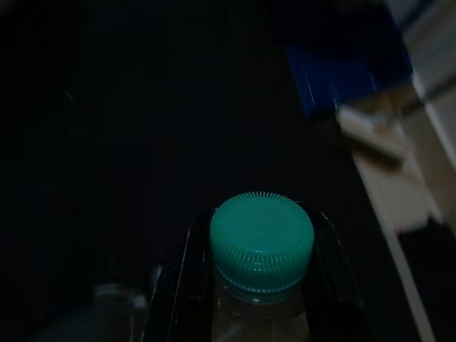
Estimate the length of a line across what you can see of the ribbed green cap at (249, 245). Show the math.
Actual size ≈ 2.5 cm
Edge pixels: (211, 245), (312, 245)
Apparent size = 312 − 211 = 101 px
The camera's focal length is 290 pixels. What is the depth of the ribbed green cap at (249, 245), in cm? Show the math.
Distance from the camera = focal length × actual size / apparent size = 290 × 2.5 / 101 = 7.2 cm
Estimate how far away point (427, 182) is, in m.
0.706
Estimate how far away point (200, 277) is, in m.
0.069
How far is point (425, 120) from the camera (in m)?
0.669
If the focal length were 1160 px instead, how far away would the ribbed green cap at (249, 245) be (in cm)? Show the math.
Distance from the camera = focal length × actual size / apparent size = 1160 × 2.5 / 101 = 28.7 cm
